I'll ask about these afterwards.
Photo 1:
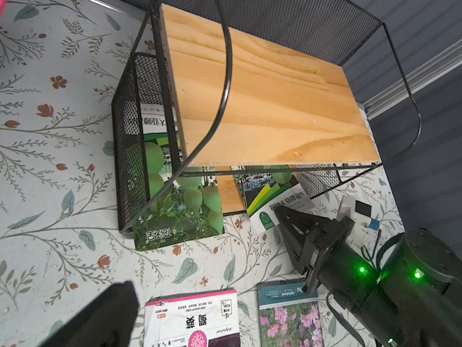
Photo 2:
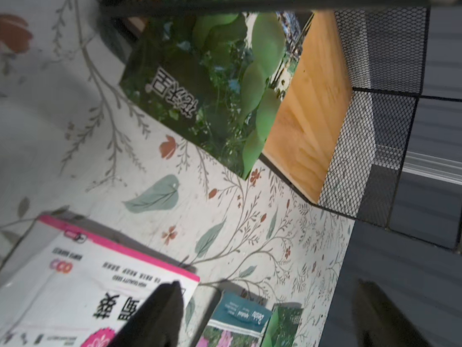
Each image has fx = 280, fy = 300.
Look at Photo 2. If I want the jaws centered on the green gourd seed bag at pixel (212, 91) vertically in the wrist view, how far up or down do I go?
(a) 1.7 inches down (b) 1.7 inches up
b
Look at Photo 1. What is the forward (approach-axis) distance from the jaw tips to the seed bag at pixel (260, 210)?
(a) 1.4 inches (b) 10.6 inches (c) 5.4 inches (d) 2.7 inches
b
